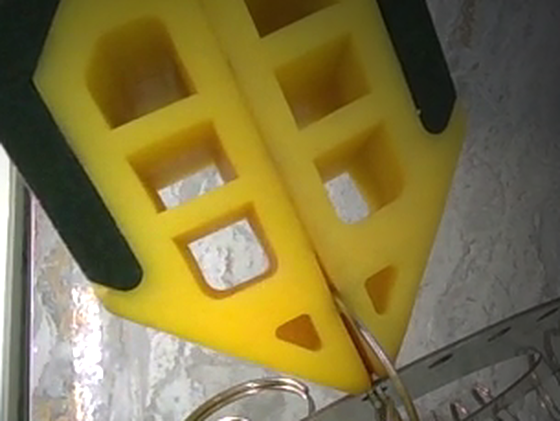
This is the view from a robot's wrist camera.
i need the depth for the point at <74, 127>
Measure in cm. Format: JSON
{"value_cm": 8.1}
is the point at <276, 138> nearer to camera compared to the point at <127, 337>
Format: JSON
{"value": true}
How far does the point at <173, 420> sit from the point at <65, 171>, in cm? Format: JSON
{"value_cm": 19.1}
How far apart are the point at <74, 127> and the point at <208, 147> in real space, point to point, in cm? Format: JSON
{"value_cm": 1.6}
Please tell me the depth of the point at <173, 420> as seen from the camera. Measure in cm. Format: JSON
{"value_cm": 25.6}
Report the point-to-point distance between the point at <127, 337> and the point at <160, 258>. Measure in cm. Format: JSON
{"value_cm": 19.4}
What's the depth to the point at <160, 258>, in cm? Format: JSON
{"value_cm": 8.6}
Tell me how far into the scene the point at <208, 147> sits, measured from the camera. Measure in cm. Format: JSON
{"value_cm": 9.1}
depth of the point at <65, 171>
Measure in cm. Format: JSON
{"value_cm": 8.2}
